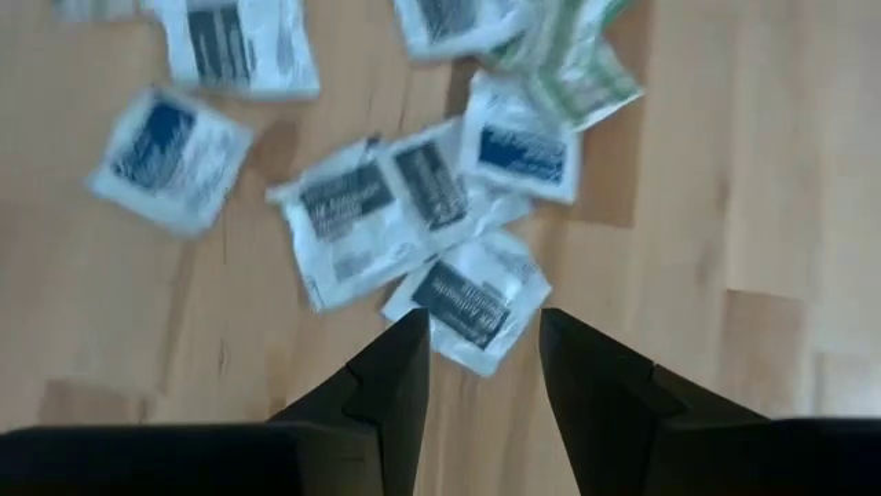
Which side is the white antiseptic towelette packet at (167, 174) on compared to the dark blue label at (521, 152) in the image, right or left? Left
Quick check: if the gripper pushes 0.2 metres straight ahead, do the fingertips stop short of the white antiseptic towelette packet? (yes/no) No
